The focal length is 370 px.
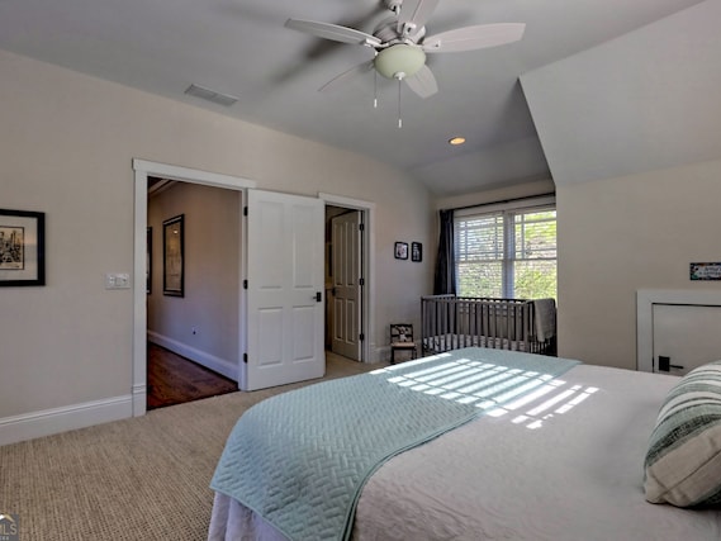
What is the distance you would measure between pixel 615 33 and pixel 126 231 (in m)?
3.76

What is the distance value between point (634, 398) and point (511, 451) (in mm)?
850

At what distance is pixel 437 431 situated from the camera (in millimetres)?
1177

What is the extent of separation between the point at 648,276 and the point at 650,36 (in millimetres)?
1808

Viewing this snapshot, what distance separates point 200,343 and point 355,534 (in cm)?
424

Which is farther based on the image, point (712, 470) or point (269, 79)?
point (269, 79)

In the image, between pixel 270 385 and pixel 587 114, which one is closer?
pixel 587 114

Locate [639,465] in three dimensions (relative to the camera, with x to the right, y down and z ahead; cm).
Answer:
(73, 51, 101)

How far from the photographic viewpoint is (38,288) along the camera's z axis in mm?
2537

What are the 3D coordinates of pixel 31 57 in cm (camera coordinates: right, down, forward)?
(-230, -149, 249)

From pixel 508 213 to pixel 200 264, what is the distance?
4.07 metres

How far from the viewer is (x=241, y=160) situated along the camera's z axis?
3586 millimetres

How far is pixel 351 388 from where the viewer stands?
63.4 inches

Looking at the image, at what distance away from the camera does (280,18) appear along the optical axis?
219 centimetres

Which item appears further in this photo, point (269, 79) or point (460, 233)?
point (460, 233)

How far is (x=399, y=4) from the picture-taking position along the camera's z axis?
2.03 meters

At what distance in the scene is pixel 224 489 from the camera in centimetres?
122

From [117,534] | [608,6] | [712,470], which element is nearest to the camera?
[712,470]

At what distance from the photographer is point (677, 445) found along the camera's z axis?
0.87m

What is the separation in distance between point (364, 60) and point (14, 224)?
2.68 metres

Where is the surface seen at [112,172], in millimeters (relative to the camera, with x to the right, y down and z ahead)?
(-1966, -771, 2846)

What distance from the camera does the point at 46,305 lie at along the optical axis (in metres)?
2.56

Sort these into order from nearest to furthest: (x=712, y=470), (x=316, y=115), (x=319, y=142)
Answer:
(x=712, y=470)
(x=316, y=115)
(x=319, y=142)
